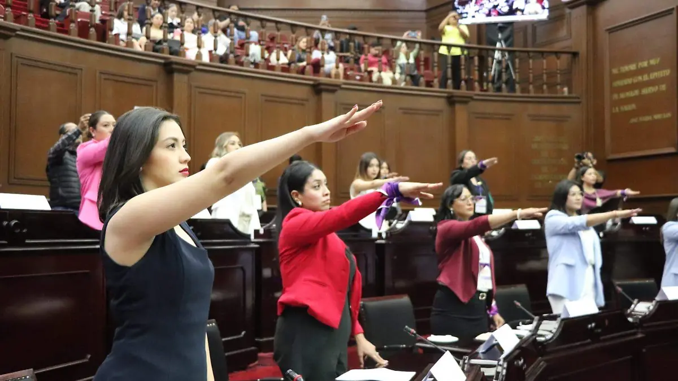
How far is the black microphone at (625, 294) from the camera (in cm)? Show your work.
Edges: (614, 286), (634, 302)
Real size across the line of sight ≈ 17.5 cm
Size in the image = √((634 − 614)² + (302 − 286)²) = 26 px
Focal length ≈ 670 px
Distance = focal length × real size / size in the image = 670 × 17.5 / 26 = 451.0 cm
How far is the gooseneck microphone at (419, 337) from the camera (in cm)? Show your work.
Edges: (404, 327), (446, 351)
Real size across the line of sight ≈ 18.8 cm
Size in the image = √((446 − 404)² + (351 − 327)²) = 48 px
Distance = focal length × real size / size in the image = 670 × 18.8 / 48 = 262.4 cm
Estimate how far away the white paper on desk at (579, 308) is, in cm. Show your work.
Edges: (560, 316), (599, 310)
Real size across the line of sight ≈ 17.9 cm
Size in the image = √((599 − 560)² + (316 − 310)²) = 39 px
Distance = focal length × real size / size in the image = 670 × 17.9 / 39 = 307.5 cm
